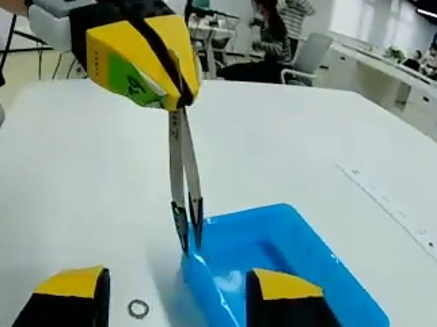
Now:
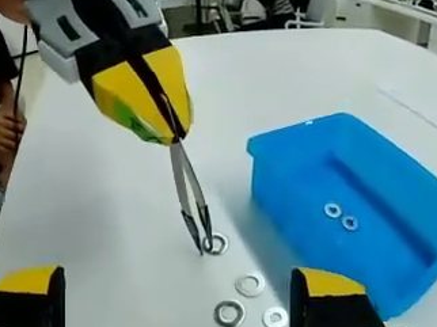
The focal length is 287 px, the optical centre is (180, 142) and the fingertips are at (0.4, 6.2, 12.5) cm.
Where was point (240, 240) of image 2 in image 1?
[161, 310]
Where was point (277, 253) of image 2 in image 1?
out of view
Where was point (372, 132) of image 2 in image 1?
[305, 226]
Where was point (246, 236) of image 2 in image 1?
[167, 308]
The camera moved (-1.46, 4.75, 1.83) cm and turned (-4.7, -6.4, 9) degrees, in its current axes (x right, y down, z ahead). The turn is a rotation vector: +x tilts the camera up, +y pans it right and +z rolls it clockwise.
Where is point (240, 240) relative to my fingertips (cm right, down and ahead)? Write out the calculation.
Same point in image 1: (161, 310)
Lens distortion: too large to triangulate
Estimated depth: about 20.1 cm
Right of the camera: about 4.5 cm
Down from the camera: about 7.3 cm
Offset = (right, down, depth) - fingertips = (4.5, 7.3, 20.1) - (0.4, 6.2, 12.5) = (4.1, 1.1, 7.6) cm
If I closed now, would that point be between the fingertips? no
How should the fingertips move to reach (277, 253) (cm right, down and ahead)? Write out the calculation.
Same point in image 1: out of view, so can't triangulate
Estimated depth: about 18.8 cm
Right of the camera: about 7.0 cm
Down from the camera: about 7.9 cm
Offset = (right, down, depth) - fingertips = (7.0, 7.9, 18.8) - (0.4, 6.2, 12.5) = (6.6, 1.7, 6.3) cm
If I closed now, would that point be between the fingertips? no
